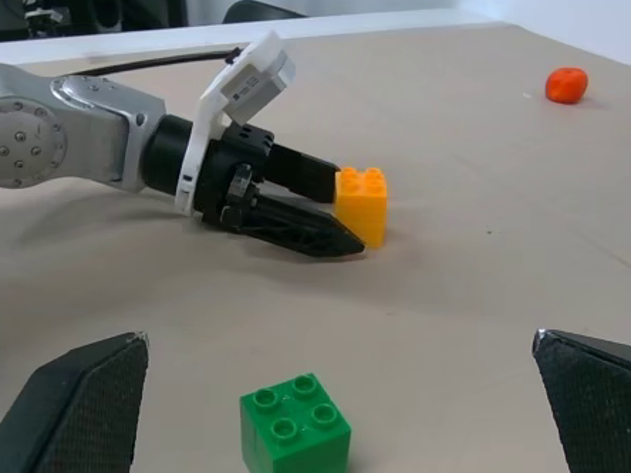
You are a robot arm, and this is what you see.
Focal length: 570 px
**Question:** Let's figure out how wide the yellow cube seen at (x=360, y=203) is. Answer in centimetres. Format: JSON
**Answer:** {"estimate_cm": 3.0}

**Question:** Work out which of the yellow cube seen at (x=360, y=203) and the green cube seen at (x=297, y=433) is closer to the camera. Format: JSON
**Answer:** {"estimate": "green cube"}

